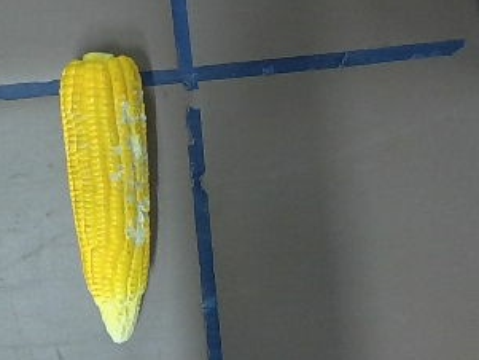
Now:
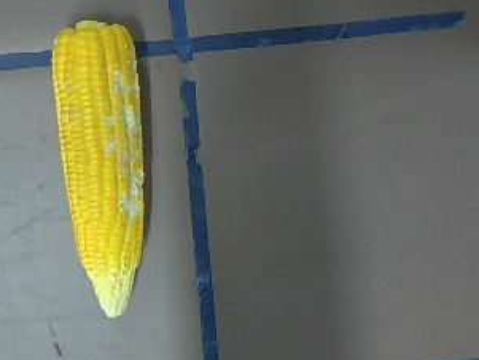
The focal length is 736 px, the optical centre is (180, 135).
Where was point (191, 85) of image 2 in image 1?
[196, 113]
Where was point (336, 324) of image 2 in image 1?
[340, 347]
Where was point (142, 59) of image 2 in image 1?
[148, 88]
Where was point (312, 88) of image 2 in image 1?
[315, 115]
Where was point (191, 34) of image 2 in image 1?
[196, 63]
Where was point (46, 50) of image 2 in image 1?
[55, 80]
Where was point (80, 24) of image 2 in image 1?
[87, 56]
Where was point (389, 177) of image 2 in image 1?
[391, 203]
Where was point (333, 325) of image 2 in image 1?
[337, 349]
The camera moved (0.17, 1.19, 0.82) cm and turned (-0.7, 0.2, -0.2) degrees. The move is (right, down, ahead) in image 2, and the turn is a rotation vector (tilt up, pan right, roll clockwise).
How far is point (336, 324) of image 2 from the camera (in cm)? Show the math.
In image 1: (340, 347)
Lens distortion: small
With the camera's turn undone = (340, 347) rotated by (0.7, -0.2, 0.2) degrees = (336, 338)
Shift in y = 338 − 324 = 14 px
Pixels from centre = 338 − 135 = 203 px
Depth = (focal length × move down − pixels from centre × move ahead) / shift = (736 × 1.19 − 203 × 0.82) / 14 = (875.84 − 166.46) / 14 = 709.38 / 14 = 50.7 cm
